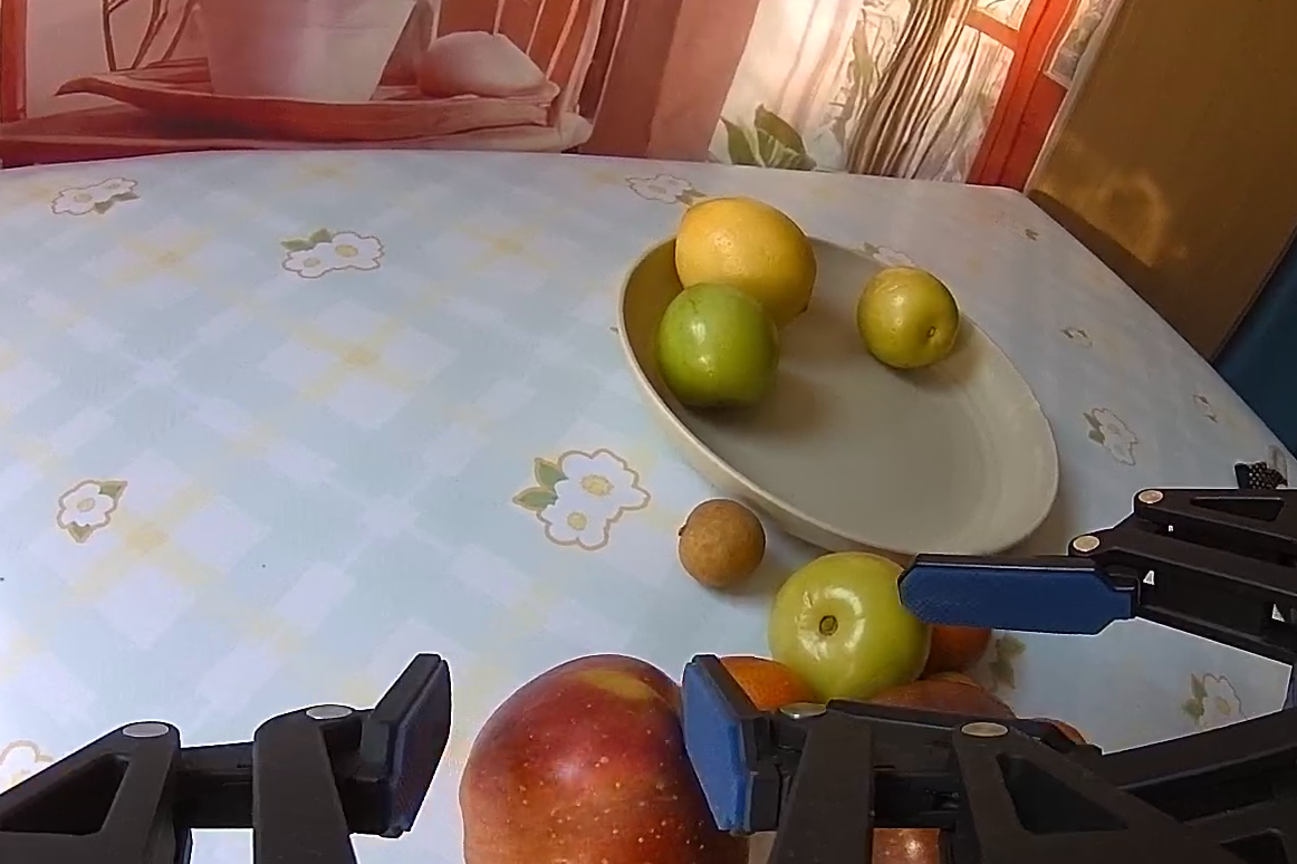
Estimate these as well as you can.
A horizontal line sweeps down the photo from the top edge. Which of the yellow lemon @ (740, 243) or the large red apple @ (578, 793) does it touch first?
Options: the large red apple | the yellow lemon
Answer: the yellow lemon
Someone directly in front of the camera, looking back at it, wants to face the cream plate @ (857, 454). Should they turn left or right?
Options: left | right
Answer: left
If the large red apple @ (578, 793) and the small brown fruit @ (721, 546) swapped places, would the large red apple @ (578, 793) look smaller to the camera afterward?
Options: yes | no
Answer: yes
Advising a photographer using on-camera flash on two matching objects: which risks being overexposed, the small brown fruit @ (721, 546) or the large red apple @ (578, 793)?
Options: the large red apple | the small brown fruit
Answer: the large red apple
